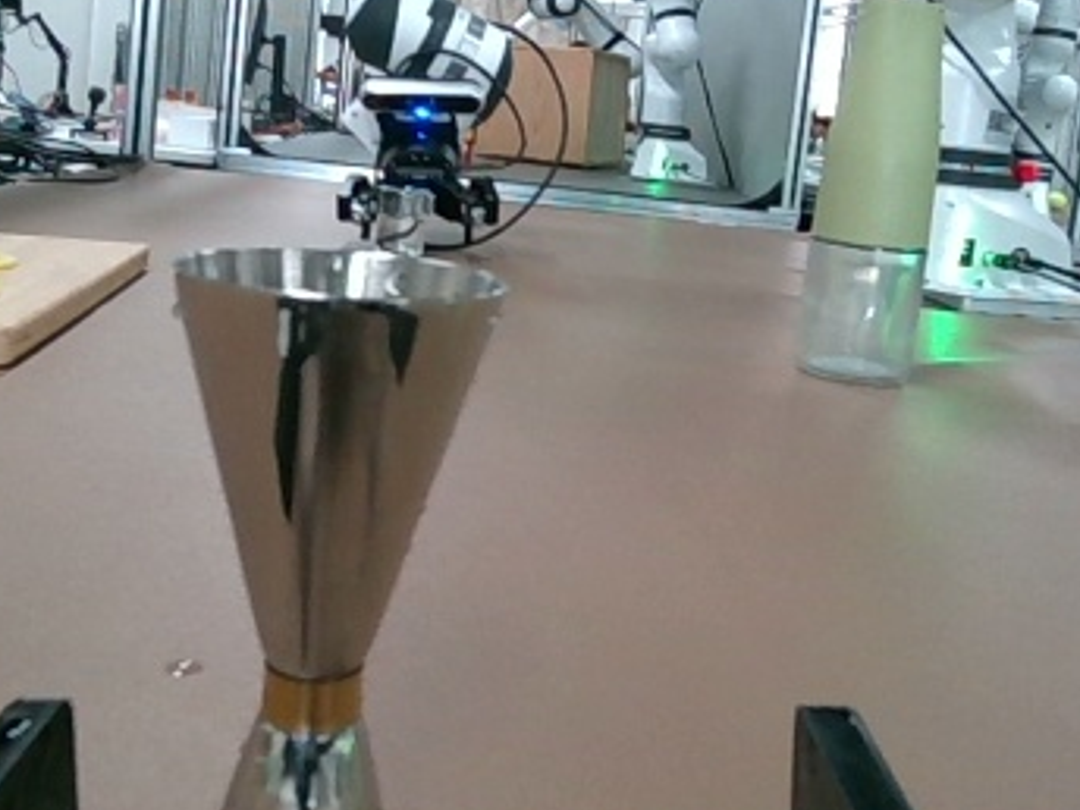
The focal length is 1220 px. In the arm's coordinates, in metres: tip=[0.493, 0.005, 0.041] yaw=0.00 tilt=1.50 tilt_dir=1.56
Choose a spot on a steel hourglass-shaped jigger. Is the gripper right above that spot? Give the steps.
Steel hourglass-shaped jigger: at (321, 441)
Going straight down, the gripper lands: below the image
Error right in the image ≈ -0.018 m
Error up in the image ≈ -0.001 m
Image right, in the arm's axes = (cos(yaw), sin(yaw)) = (cos(0.00), sin(0.00)) = (1.000, 0.000)
Image up, in the arm's axes = (-sin(yaw), cos(yaw)) = (0.000, 1.000)
Move = error right × image right + error up × image up = -0.018 × (1.000, 0.000) + (-0.001) × (0.000, 1.000) = (-0.018, -0.001) m
New position = tip + move = (0.493, 0.005) + (-0.018, -0.001) = (0.475, 0.004) m
Distance to move = √((-0.018)² + (-0.001)²) = 0.018 m
Lined up (within 0.02 m)? 0.018 < 0.02, so yes
